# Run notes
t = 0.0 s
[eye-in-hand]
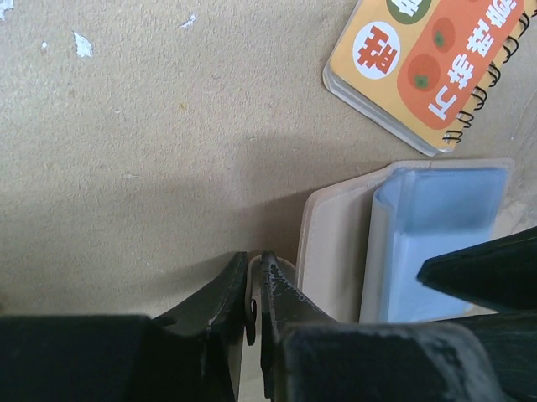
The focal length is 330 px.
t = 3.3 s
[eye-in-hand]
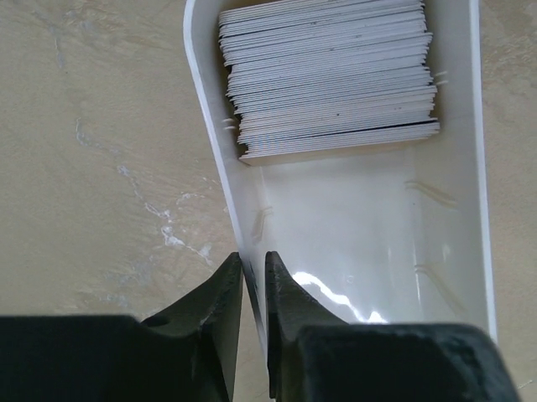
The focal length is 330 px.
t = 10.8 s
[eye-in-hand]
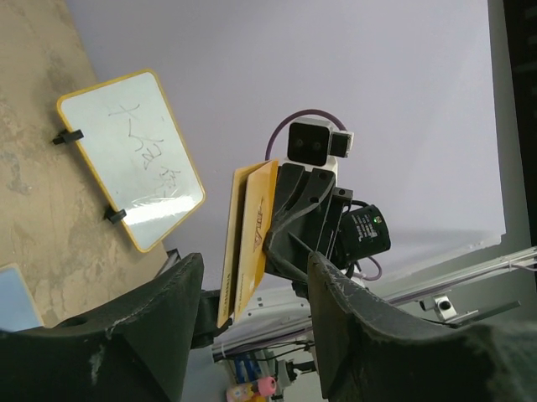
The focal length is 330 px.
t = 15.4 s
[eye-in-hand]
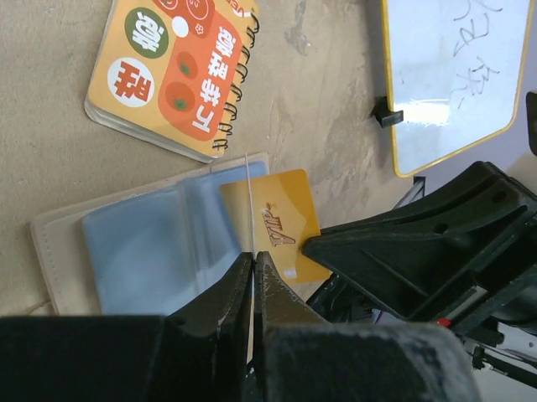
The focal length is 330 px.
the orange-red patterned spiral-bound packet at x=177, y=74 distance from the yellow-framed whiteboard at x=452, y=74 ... 363 mm
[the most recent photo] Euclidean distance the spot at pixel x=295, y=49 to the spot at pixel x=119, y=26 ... 154 mm
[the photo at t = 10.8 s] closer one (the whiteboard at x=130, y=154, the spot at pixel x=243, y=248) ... the spot at pixel x=243, y=248
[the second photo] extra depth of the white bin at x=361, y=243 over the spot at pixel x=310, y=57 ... 67 mm
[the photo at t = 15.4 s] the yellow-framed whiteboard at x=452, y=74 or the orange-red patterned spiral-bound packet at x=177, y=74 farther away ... the yellow-framed whiteboard
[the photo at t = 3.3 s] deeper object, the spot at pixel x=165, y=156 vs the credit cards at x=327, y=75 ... the spot at pixel x=165, y=156
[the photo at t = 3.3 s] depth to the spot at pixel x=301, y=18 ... 136 mm
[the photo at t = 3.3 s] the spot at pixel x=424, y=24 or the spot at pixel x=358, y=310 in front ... the spot at pixel x=424, y=24
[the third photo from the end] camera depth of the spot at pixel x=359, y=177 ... 197 mm
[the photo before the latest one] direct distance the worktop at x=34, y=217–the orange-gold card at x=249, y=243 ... 371 mm
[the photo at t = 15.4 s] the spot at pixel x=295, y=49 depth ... 263 mm
